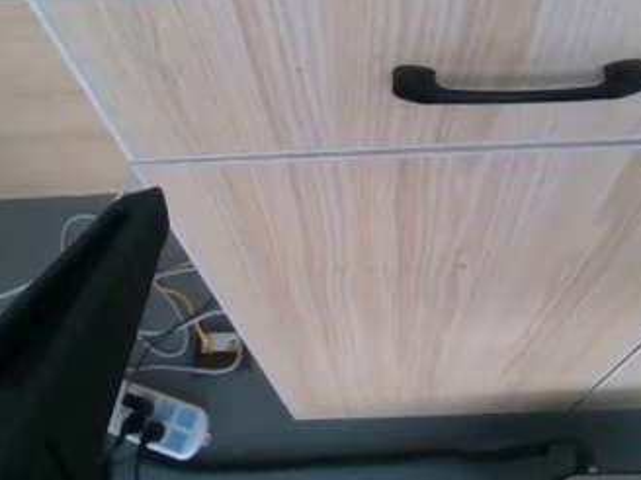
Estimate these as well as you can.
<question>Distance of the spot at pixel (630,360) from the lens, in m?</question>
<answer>Maybe 0.750 meters.</answer>
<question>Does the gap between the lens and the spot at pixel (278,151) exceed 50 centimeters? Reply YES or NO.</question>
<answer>NO</answer>
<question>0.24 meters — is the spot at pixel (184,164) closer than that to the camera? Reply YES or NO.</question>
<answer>NO</answer>
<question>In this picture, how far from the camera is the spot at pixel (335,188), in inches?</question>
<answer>It's roughly 16.2 inches from the lens.</answer>
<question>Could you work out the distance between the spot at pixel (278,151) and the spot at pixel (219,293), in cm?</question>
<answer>21.0 centimeters</answer>
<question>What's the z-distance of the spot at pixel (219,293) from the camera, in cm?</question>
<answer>I'd estimate 55.4 centimeters.</answer>
